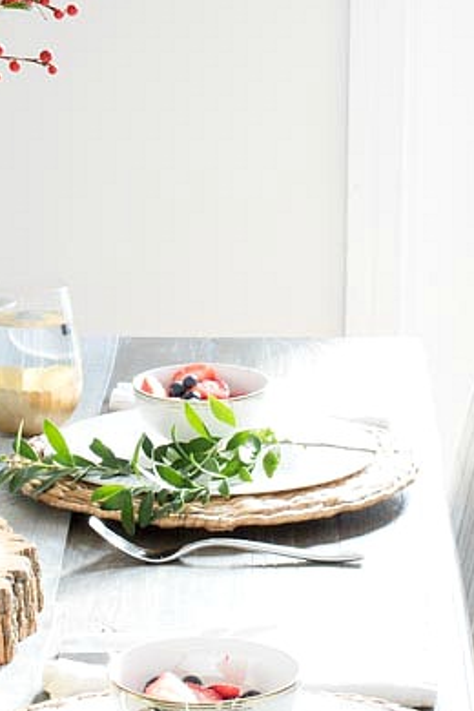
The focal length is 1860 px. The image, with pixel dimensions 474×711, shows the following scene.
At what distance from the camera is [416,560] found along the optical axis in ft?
4.86

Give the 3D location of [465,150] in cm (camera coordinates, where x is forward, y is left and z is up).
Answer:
(321, -39, 35)

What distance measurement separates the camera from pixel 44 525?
1.56m

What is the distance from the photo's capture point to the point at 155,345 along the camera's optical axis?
2.30m

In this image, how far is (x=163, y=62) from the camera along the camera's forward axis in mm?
3180

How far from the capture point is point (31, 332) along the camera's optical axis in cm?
176

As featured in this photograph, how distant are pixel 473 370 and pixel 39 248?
0.79 meters

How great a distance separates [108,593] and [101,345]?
0.92 metres

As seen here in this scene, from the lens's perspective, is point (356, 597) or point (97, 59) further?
point (97, 59)

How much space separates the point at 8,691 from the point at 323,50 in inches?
83.4

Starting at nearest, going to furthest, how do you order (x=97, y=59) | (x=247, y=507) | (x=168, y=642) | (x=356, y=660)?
(x=168, y=642) → (x=356, y=660) → (x=247, y=507) → (x=97, y=59)

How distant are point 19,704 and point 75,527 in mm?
388

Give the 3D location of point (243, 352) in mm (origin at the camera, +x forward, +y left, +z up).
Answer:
(2256, -8, 3)

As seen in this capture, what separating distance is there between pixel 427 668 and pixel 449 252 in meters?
2.04

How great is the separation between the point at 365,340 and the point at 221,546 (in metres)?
0.80

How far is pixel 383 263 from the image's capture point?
322 cm

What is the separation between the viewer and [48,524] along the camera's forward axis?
5.13ft

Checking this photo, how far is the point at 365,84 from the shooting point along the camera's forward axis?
3168 millimetres

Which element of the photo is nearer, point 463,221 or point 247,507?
point 247,507

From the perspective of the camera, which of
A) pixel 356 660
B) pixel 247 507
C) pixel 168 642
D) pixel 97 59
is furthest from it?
pixel 97 59

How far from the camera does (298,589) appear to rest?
4.63 feet

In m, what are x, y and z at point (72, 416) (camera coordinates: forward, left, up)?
(1.85, 0.16, -0.06)

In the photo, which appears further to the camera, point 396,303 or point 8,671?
point 396,303
